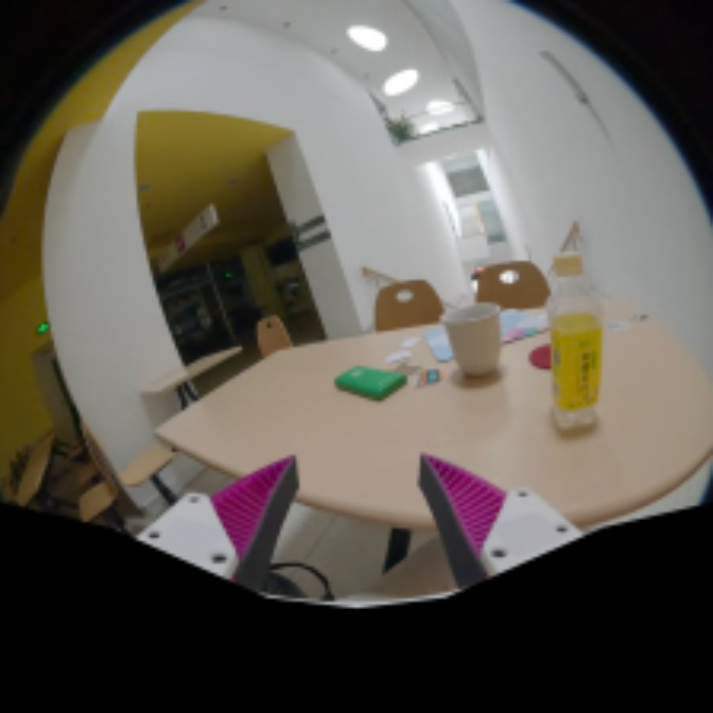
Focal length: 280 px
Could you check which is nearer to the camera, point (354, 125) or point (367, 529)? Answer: point (367, 529)
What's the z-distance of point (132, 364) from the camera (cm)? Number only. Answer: 135
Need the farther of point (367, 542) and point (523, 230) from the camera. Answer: point (523, 230)
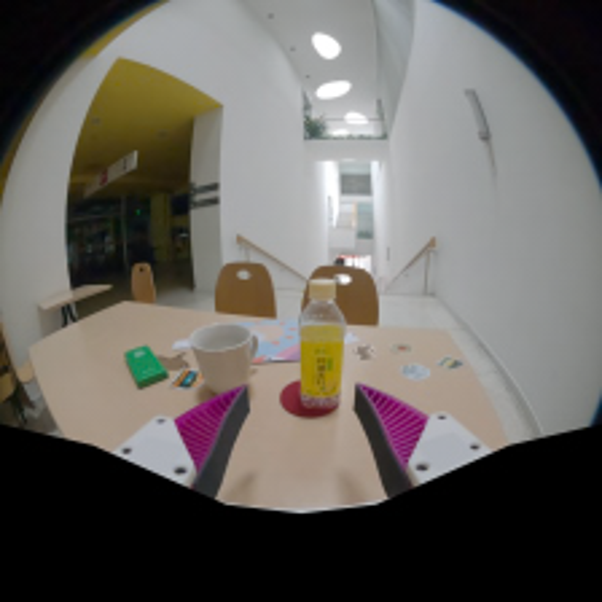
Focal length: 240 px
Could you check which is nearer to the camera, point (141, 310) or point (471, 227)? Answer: point (141, 310)
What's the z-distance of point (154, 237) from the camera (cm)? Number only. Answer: 653
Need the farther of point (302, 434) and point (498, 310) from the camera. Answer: point (498, 310)
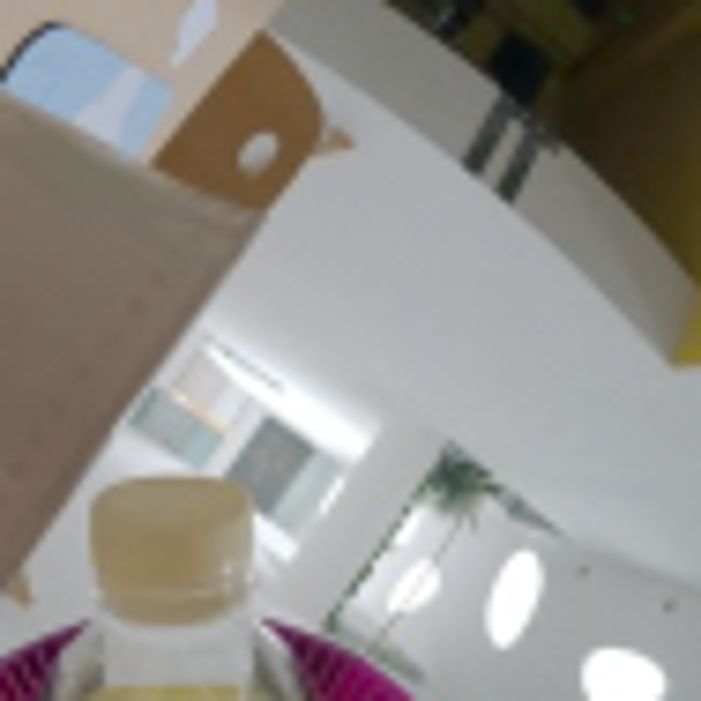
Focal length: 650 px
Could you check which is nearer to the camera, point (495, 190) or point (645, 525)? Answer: point (495, 190)
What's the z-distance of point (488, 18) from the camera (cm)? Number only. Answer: 633
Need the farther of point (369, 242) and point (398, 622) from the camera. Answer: point (398, 622)
